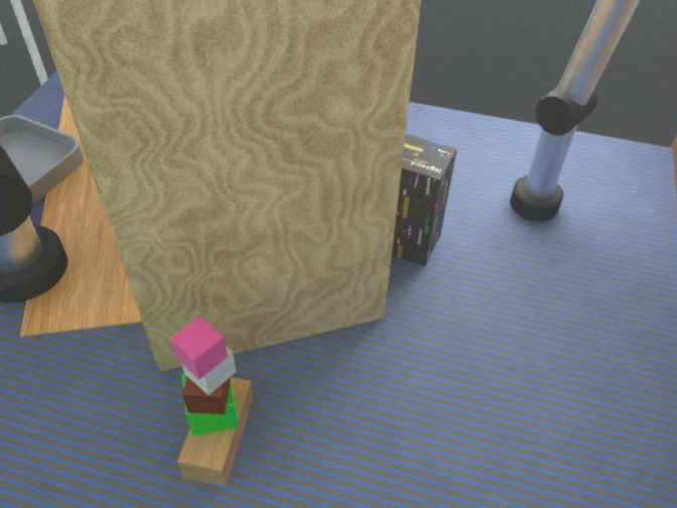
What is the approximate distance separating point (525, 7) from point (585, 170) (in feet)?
6.246

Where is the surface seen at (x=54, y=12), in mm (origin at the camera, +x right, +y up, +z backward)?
(-190, 162, -439)

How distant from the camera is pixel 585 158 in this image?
41.07 inches

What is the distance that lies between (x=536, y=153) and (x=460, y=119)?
0.243 m

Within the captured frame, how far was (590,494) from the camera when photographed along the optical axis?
0.678 meters

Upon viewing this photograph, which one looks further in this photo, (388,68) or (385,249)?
(385,249)

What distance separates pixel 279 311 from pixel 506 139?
0.533 meters

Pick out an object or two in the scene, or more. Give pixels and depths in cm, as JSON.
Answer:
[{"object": "cube", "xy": [198, 347], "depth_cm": 56.3}]

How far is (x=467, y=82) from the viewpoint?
7.559 feet

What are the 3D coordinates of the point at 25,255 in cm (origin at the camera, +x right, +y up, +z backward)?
(-38.7, -0.2, -80.8)

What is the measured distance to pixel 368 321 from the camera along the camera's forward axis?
32.12 inches

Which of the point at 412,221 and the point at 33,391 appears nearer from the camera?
the point at 33,391

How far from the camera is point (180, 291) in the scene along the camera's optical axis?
675 mm

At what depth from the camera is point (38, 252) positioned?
83.1cm

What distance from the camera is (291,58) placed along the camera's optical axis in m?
0.519

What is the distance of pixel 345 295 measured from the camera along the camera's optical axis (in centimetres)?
76.4

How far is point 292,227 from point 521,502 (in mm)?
363

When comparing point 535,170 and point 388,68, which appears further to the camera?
point 535,170
